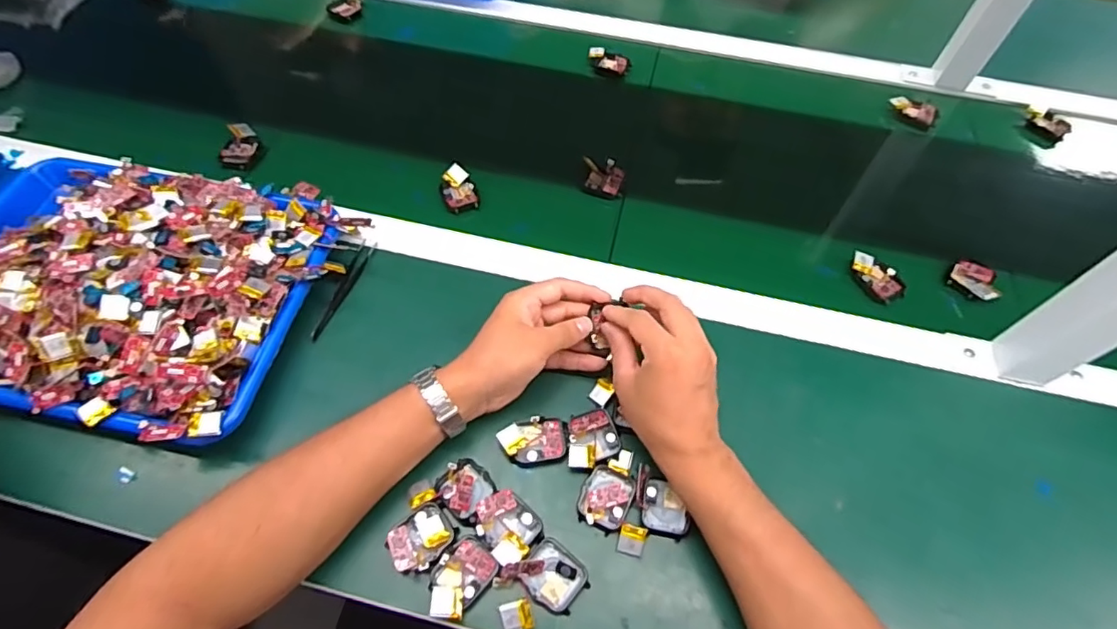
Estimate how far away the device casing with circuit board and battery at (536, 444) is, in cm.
45.4
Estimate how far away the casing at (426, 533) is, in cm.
41.1
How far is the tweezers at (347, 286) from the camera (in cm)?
53.2
